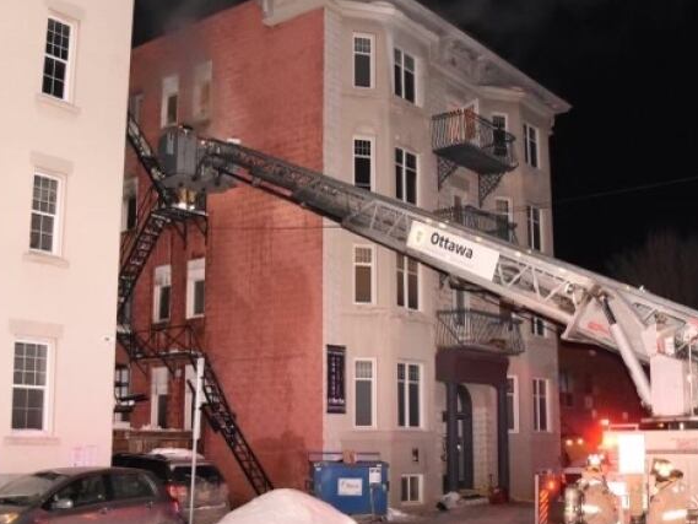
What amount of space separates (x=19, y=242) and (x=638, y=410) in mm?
37898

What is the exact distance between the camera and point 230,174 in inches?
920

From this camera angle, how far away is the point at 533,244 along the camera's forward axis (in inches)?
1229

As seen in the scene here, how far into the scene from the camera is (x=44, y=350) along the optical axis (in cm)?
1742

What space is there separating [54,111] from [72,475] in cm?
771

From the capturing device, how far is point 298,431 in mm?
23212

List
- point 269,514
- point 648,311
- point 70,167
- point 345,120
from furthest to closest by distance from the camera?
point 345,120, point 70,167, point 648,311, point 269,514

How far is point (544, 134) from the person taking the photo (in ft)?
107

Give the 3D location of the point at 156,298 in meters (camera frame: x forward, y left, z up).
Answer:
(27.53, 5.44, -1.04)

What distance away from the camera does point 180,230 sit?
88.7 feet

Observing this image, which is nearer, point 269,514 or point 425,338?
point 269,514

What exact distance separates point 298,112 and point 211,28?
15.7 feet

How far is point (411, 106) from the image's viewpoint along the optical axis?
26.2 m

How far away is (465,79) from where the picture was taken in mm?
29200

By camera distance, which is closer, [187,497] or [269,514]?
[269,514]

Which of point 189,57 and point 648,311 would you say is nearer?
point 648,311

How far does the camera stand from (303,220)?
79.2 ft

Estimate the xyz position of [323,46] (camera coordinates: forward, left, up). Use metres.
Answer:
(24.49, 0.65, 5.45)

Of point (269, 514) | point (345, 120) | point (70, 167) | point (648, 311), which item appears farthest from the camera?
point (345, 120)

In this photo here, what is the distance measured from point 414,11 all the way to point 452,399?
10.6m

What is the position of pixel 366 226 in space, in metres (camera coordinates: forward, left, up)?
(19.40, -0.34, 0.71)

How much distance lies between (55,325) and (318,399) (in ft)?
24.4

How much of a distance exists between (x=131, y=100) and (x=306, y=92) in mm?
7408
